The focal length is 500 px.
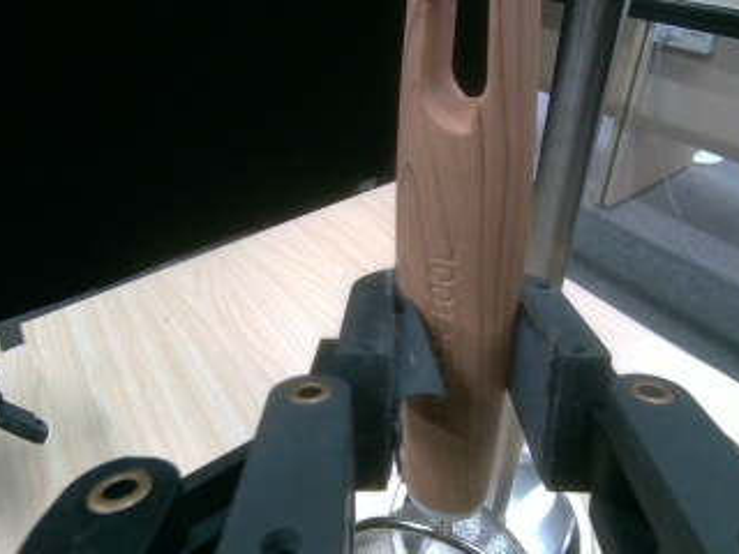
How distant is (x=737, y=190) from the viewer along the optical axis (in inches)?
76.54

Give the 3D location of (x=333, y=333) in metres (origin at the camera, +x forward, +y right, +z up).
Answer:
(0.531, -0.037, -0.059)

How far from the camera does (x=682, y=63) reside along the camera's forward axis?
4.799ft

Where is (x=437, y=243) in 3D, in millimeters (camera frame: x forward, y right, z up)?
(86, 12, 6)

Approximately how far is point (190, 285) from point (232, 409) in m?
0.20

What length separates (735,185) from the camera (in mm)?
1974

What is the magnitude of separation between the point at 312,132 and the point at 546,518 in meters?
0.83

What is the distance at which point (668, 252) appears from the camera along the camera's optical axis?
1677mm

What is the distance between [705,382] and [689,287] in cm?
130.5

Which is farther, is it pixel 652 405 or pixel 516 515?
pixel 516 515

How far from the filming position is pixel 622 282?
5.188 ft

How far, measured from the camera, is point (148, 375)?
0.51 meters

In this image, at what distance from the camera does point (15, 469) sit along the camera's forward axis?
440mm

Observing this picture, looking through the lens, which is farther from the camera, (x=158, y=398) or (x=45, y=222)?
(x=45, y=222)

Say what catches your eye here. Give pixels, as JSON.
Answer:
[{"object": "pole", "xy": [571, 151]}]

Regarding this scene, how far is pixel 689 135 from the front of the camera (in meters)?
1.54

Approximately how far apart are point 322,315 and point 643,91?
61.66 inches

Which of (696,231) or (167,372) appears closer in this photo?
(167,372)
